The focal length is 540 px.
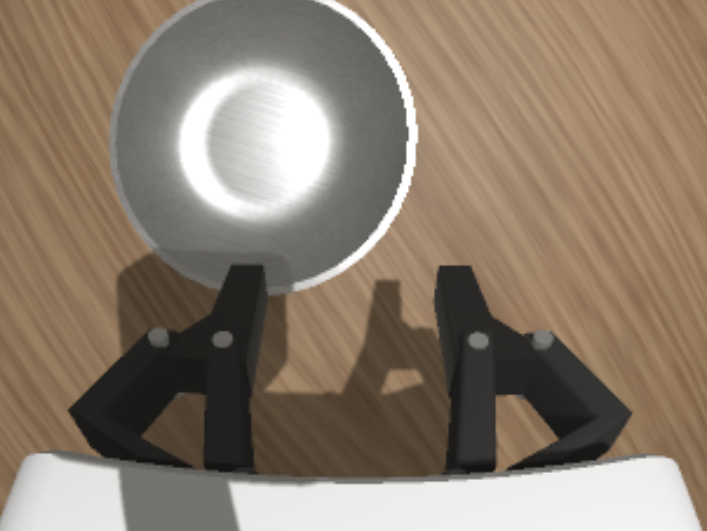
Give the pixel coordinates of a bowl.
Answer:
(264, 137)

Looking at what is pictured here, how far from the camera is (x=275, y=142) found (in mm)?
217

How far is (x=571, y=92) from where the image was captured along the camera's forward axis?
218 millimetres

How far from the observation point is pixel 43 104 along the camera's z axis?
0.22m

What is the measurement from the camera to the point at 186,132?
8.44 inches

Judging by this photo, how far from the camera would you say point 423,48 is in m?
0.21

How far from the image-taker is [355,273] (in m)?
0.23

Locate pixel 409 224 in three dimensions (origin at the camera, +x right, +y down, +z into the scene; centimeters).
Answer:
(2.3, -1.7, 22.5)

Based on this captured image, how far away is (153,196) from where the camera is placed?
0.676 ft

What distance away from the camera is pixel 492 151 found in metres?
0.22
